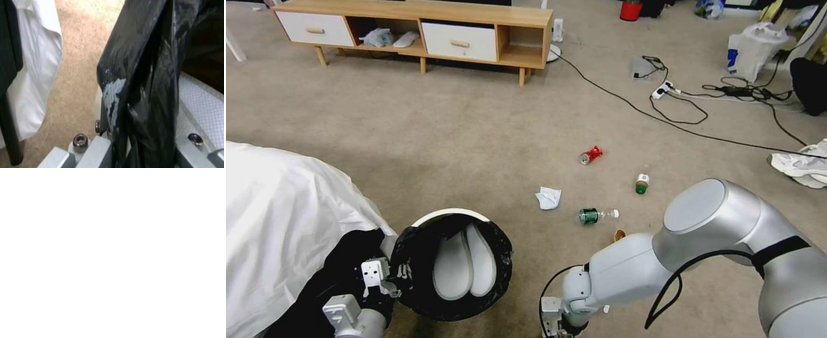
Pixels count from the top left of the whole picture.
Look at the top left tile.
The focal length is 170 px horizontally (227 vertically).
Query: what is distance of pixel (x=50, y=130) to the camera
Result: 42.4 cm
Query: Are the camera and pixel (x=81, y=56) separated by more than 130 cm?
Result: No
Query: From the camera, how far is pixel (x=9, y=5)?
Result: 20.2 cm
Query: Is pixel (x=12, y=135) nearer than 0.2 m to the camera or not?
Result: No
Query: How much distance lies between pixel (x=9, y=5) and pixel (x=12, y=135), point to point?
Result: 19.8 cm
